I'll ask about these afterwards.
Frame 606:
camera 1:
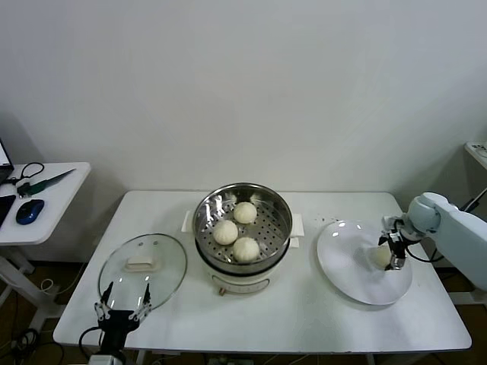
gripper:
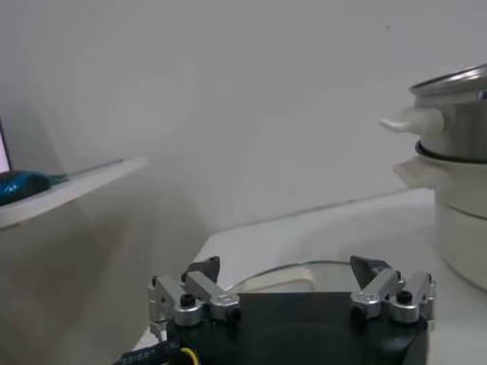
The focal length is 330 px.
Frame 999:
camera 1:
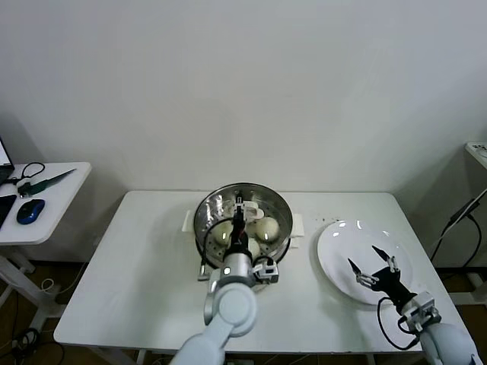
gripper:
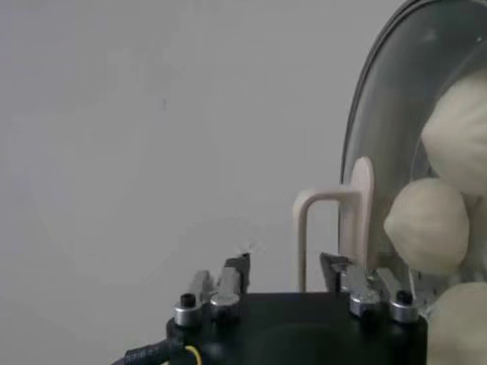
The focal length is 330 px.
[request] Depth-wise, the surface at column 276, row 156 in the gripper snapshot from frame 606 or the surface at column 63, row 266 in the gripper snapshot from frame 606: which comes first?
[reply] the surface at column 276, row 156 in the gripper snapshot from frame 606
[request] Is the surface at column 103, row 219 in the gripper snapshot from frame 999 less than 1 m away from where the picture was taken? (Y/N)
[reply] Y
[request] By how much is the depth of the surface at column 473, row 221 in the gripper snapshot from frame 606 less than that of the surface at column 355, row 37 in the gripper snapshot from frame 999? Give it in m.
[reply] 0.185 m
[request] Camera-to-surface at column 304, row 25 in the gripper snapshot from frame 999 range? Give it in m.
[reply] 0.483 m
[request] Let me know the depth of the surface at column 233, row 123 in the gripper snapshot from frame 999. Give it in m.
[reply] 0.509 m
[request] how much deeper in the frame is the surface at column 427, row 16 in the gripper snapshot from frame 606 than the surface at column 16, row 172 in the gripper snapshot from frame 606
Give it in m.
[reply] 0.115 m
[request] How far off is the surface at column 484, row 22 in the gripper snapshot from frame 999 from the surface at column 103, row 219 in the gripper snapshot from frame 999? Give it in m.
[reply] 0.534 m
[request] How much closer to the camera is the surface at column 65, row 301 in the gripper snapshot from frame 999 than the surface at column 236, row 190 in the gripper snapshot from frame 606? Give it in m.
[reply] 0.166 m
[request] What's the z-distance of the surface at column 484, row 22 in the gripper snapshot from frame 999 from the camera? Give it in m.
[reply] 0.189 m
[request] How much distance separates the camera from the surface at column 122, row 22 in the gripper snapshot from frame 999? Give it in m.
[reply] 0.513 m
